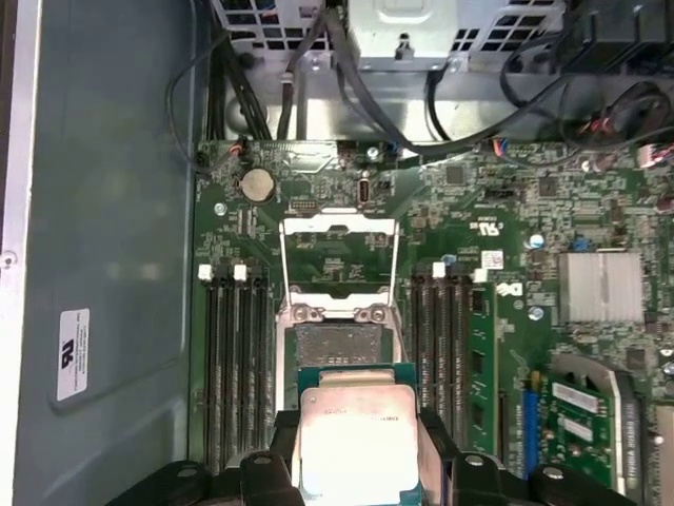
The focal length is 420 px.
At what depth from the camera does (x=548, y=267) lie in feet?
0.841

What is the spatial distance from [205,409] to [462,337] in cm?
15.9

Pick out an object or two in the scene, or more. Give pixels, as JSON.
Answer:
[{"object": "cpu cover", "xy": [339, 221]}]

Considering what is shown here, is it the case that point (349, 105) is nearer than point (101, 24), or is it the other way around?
point (101, 24)

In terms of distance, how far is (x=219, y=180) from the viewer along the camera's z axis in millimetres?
262

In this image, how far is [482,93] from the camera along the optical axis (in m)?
0.278

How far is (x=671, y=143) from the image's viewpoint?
0.256 m

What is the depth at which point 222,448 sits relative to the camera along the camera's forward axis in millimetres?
248

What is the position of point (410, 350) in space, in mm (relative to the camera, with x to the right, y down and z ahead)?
(45, 56, 251)

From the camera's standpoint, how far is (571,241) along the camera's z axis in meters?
0.256

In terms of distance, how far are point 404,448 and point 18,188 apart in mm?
144

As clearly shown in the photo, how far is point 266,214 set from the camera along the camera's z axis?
0.854ft

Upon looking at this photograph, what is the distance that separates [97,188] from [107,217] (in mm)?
14

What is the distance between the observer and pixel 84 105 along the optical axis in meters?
0.141

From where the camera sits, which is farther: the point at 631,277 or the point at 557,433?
the point at 631,277

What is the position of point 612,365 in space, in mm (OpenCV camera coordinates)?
(130, 50, 193)

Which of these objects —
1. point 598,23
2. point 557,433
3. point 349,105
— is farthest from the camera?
point 349,105

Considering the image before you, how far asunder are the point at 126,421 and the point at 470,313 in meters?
0.187
